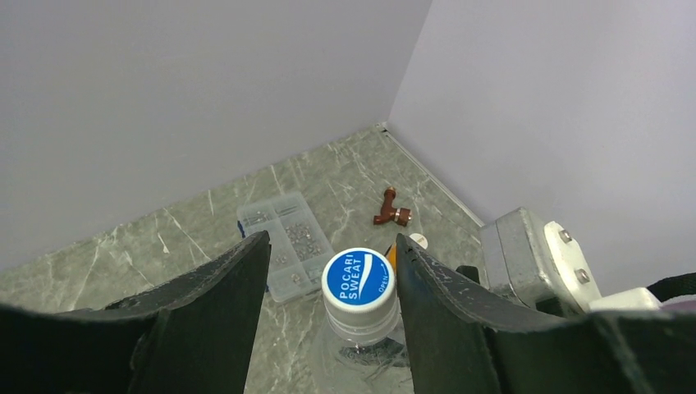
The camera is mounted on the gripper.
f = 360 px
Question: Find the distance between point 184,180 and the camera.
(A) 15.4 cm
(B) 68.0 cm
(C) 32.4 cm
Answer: B

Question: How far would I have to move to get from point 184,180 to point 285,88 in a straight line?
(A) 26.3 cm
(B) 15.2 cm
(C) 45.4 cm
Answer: A

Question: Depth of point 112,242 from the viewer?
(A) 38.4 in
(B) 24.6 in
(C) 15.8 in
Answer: B

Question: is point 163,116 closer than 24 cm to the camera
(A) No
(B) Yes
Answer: A

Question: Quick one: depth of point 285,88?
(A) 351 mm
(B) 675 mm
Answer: B

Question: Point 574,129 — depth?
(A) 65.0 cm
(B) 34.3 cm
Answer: A

